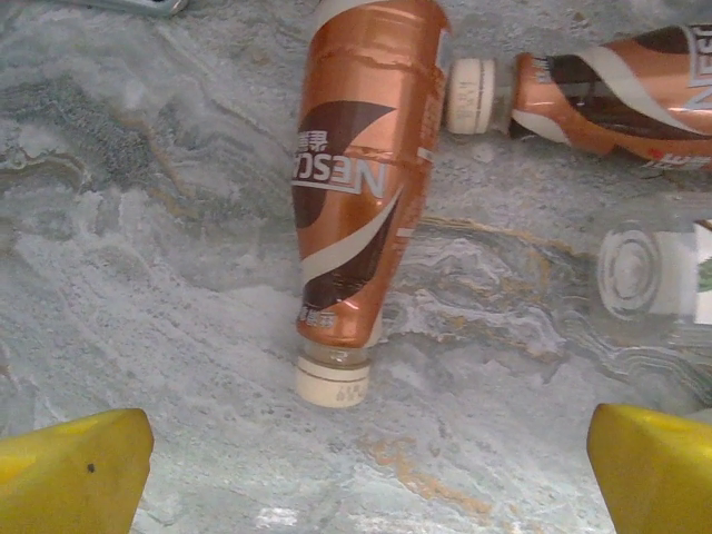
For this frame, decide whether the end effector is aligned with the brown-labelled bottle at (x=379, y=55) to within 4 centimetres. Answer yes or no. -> No
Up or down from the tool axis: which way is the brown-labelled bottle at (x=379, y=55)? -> up
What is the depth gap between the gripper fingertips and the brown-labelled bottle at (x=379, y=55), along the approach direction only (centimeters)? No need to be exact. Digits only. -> 10
